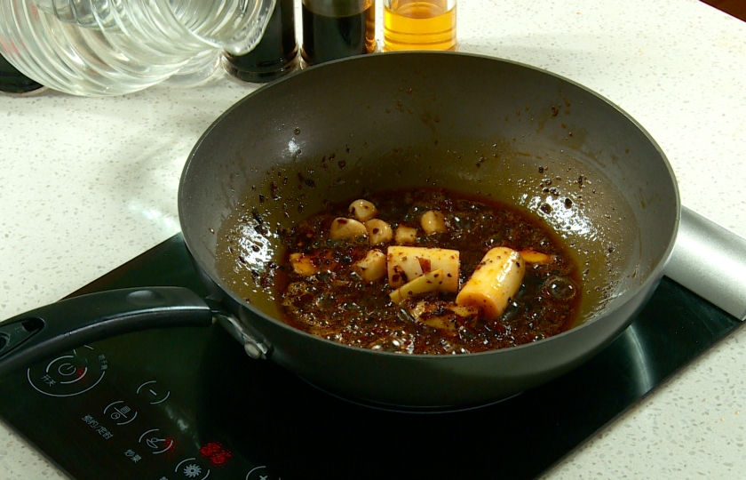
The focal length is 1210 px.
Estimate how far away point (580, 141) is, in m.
0.888
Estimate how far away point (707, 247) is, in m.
0.839
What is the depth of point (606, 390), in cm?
76.2
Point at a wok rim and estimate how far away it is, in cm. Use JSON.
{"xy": [507, 349], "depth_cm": 66.5}
